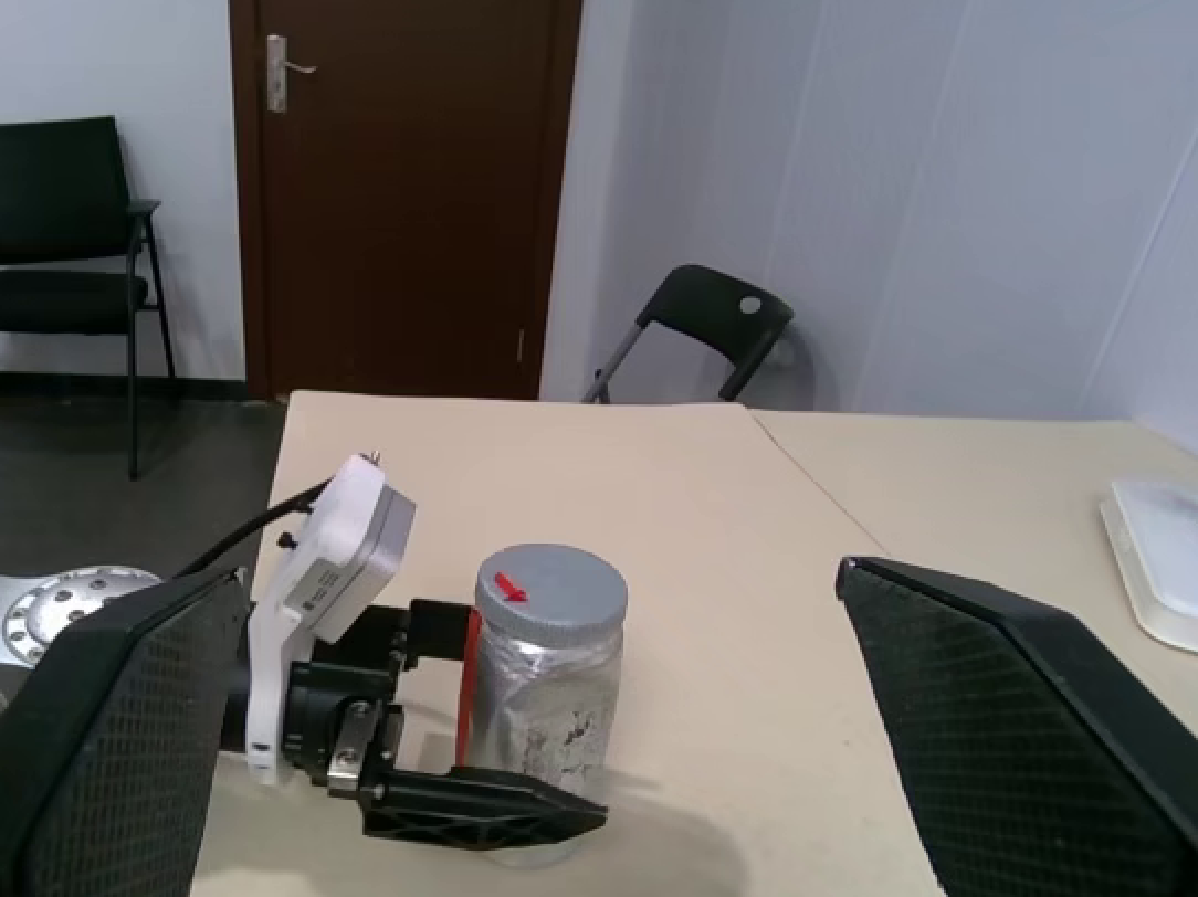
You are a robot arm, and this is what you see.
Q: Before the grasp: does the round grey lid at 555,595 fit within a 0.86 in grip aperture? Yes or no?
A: No
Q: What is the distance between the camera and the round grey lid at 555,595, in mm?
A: Around 281 mm.
